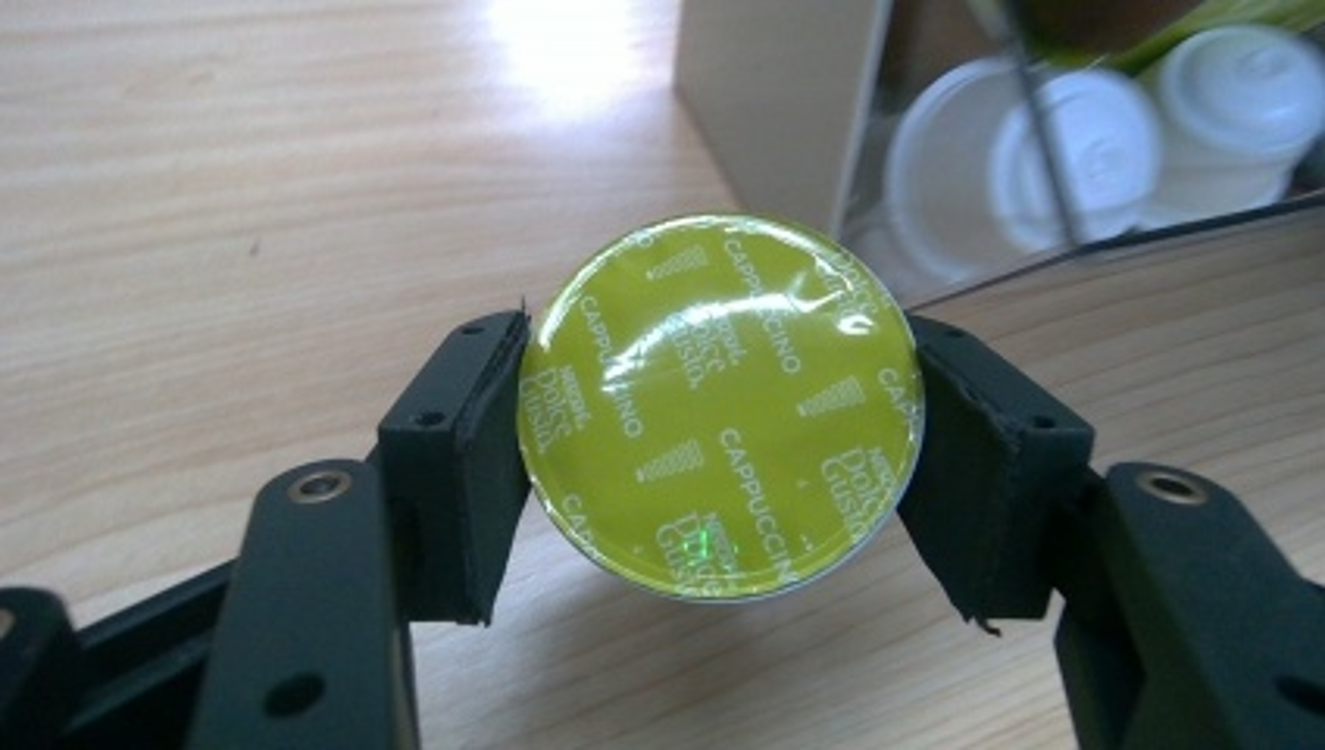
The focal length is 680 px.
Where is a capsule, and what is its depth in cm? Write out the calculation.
Position in the image: (720, 407)
Endpoints: (520, 409), (923, 409)
Size in the image = 923 - 520 = 403 px
Real size ≈ 5.3 cm
Distance = focal length * real size / size in the image = 680 * 5.3 / 403 = 8.9 cm
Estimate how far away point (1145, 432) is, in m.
0.186
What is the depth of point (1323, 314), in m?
0.219
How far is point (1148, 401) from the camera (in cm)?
19.3
